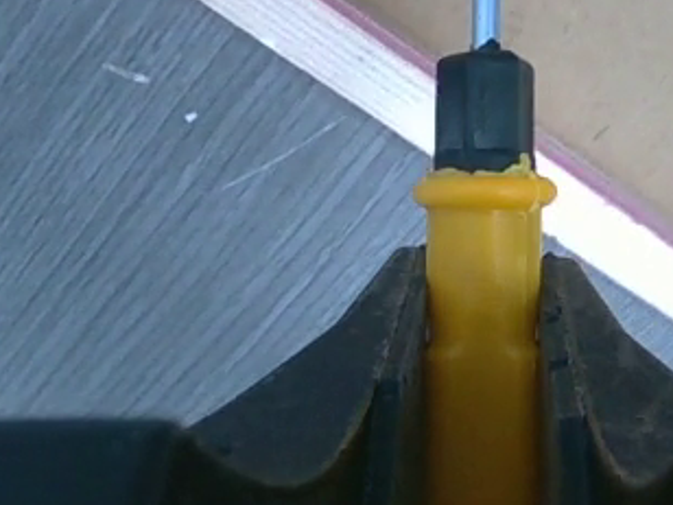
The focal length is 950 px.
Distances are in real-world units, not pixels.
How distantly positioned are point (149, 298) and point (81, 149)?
4.4cm

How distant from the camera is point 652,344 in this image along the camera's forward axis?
0.248 metres

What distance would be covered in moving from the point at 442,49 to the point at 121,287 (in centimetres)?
10.6

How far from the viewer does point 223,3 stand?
21.0 cm

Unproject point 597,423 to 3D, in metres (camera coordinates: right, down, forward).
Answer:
(0.022, 0.014, 0.079)

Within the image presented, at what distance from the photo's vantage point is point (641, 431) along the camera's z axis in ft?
0.250

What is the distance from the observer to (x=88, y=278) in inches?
10.21

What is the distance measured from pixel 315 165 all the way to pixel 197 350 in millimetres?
65

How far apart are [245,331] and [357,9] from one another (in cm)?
9.5

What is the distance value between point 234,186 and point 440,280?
130 mm

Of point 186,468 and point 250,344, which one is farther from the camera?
point 250,344

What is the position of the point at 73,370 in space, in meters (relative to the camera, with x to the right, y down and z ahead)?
(-0.069, 0.031, 0.275)

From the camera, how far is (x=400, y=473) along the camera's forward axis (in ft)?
0.320

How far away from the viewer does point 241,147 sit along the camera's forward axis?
23.6cm

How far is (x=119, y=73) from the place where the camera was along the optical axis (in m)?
0.230

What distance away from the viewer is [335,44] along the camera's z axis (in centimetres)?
21.3

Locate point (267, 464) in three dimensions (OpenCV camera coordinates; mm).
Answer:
(-5, 15, 71)

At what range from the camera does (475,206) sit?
0.372 ft

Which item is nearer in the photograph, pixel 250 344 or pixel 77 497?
pixel 77 497

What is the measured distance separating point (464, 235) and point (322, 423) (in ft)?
0.129
